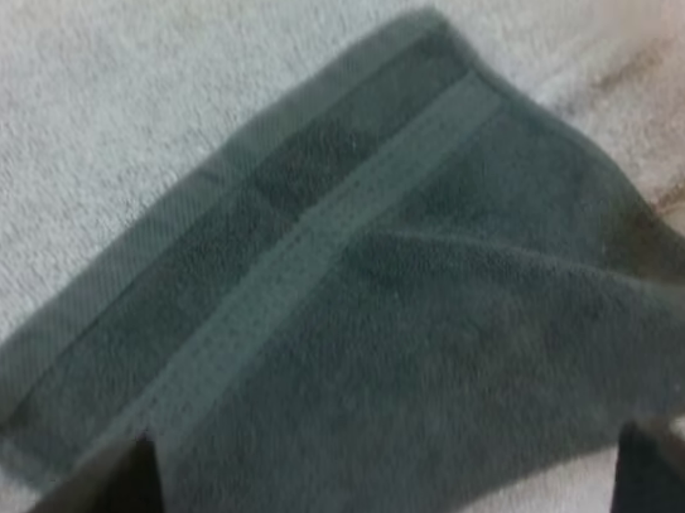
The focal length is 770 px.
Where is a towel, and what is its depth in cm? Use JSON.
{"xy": [409, 300], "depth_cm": 32.8}
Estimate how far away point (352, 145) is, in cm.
35.1
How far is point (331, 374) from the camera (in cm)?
27.6
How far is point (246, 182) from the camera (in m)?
0.33
